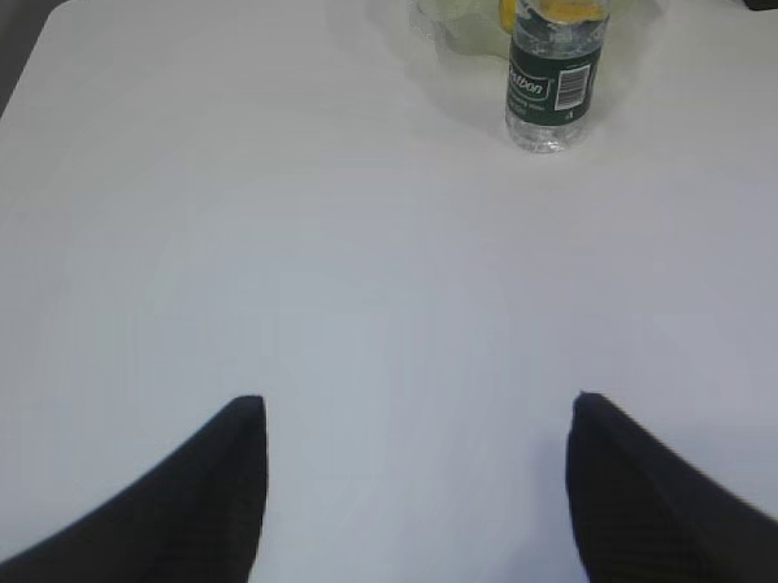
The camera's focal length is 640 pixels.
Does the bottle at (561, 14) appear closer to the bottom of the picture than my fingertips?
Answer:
no
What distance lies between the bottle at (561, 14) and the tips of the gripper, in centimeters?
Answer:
33.3 cm
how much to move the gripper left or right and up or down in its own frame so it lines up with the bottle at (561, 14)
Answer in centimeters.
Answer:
right by 8.9 cm / up by 7.9 cm
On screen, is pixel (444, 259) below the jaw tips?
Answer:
no
